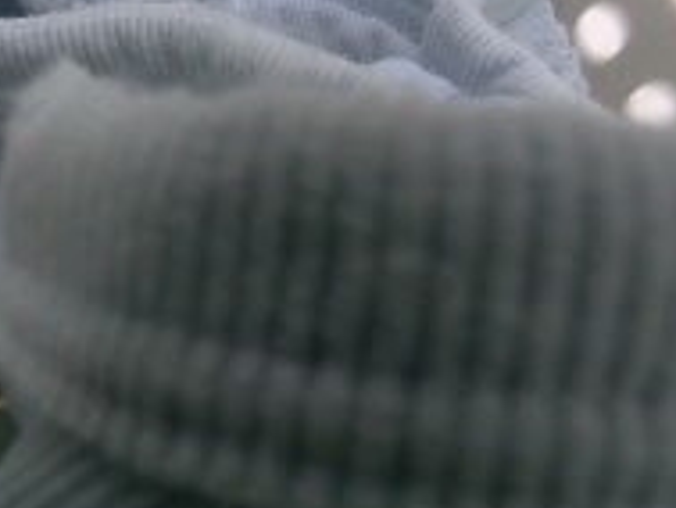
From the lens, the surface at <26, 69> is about 0.08 m away.
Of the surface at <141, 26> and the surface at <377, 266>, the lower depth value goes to the surface at <377, 266>.
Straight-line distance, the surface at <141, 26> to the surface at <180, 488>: 0.05 m.
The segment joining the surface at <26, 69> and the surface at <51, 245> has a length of 0.04 m.
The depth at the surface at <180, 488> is 0.06 m.
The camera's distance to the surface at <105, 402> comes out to 0.06 m.
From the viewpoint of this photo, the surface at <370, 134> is 0.05 m away.
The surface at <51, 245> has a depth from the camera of 0.06 m.
